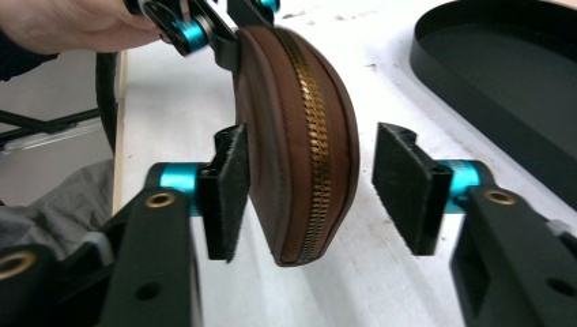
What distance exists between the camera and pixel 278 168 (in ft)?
0.377

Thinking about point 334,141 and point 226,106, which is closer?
point 334,141

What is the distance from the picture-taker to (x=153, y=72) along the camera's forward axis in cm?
35.0

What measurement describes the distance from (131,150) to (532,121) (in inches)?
13.16

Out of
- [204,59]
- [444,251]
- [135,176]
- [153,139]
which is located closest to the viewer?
[444,251]

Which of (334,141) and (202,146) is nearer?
(334,141)

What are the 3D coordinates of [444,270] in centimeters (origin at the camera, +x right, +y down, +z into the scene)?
(8.8, 6.1, 16.6)

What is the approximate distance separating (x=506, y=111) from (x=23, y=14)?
14.70 inches

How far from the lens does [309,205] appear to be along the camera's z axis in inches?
4.47

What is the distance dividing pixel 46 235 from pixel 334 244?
304 millimetres

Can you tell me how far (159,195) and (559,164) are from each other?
22.2 cm

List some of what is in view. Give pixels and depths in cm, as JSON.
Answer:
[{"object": "pouch", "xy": [300, 136], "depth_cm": 11.0}]

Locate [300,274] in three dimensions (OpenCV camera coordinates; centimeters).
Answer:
(0.7, 6.6, 17.5)

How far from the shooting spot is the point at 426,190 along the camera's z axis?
78mm

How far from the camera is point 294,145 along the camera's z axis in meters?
0.109

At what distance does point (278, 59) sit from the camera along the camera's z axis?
0.397 feet

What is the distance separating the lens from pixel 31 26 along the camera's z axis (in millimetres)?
244

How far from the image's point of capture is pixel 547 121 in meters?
0.227
